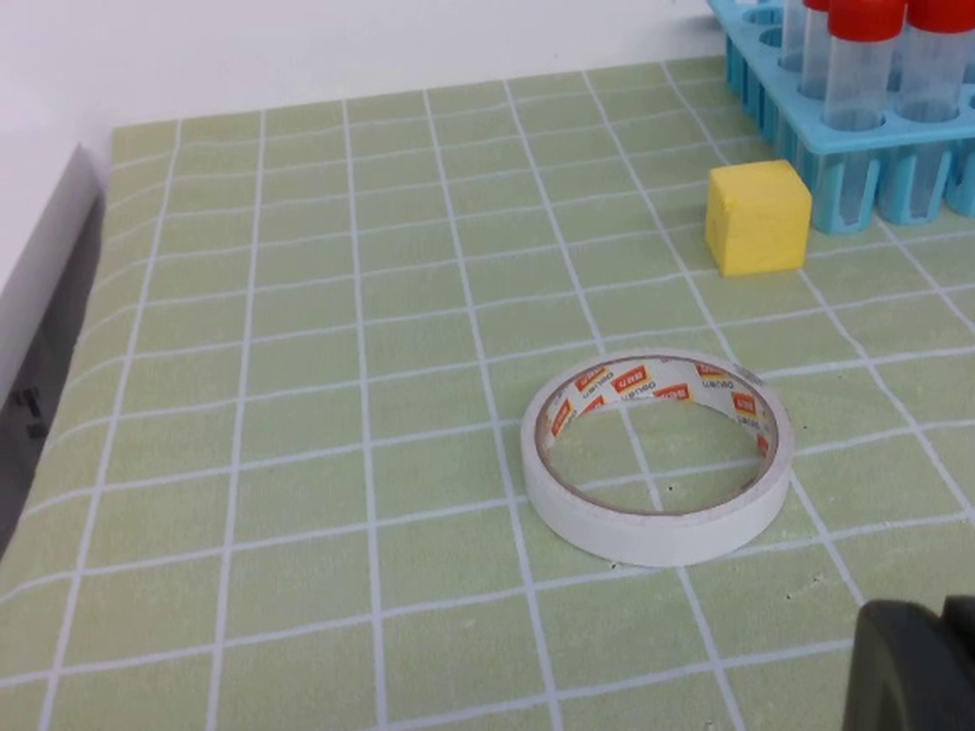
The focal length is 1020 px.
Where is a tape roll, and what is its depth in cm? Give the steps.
Position in the image: (629, 536)
Edges: (523, 457), (790, 457)
Size in the image = 790 - 523 = 267 px
True size ≈ 9.1 cm
Distance = focal length · true size / size in the image = 1020 · 9.1 / 267 = 34.8 cm
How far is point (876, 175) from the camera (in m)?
0.472
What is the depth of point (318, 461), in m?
0.389
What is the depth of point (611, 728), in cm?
29.1
